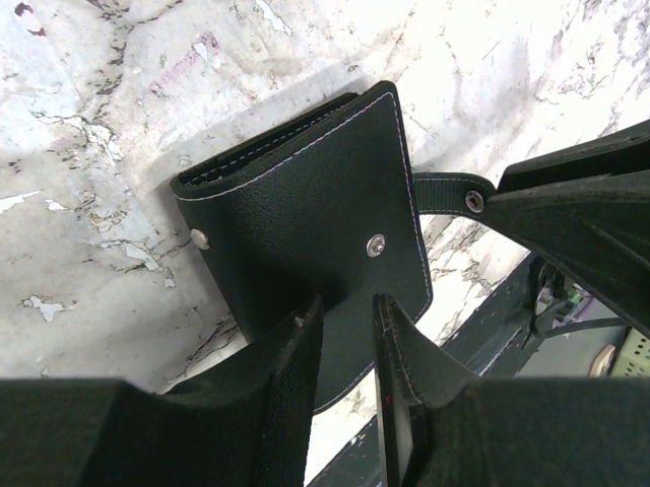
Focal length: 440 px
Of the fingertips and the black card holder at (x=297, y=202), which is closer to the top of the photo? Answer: The black card holder at (x=297, y=202).
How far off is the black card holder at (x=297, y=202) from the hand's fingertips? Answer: 41 millimeters.
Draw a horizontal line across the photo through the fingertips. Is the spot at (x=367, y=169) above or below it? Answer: Above.
